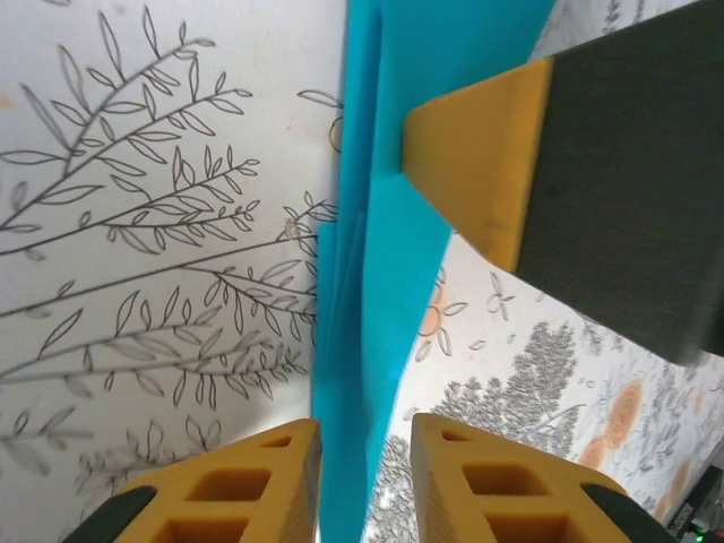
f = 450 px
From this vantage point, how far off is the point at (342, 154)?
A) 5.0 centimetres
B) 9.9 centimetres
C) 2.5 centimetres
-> B
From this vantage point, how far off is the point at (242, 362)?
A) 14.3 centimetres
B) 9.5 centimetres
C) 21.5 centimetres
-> B
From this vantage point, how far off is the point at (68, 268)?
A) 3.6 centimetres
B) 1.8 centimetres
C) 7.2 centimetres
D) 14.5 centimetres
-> C
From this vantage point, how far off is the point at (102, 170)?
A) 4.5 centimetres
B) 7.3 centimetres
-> B
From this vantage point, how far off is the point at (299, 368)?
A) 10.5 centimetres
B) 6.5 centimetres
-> A
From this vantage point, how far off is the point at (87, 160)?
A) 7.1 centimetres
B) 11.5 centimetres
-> A
